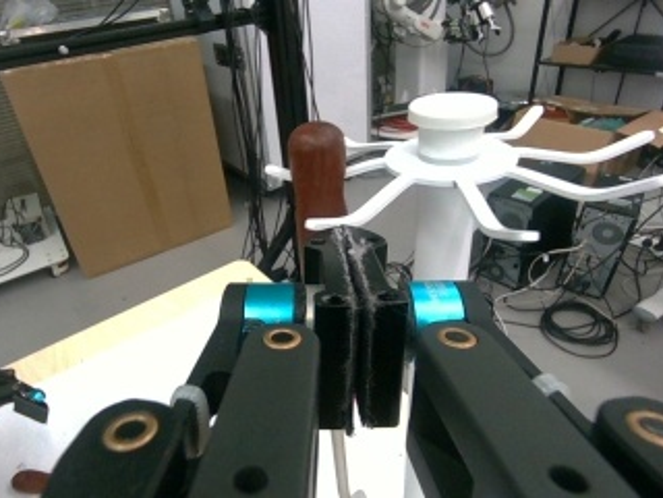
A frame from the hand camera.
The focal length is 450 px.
Input: What depth does the camera see the rack at 450,156 at, in m?
Output: 0.14 metres.
Input: Between the spot at pixel 245,210 and the spot at pixel 550,364, which is nearer the lens?
Output: Looks like the spot at pixel 550,364.
Input: how about the spot at pixel 630,71, is it farther than 5 metres from the camera
(Y/N)
Output: N
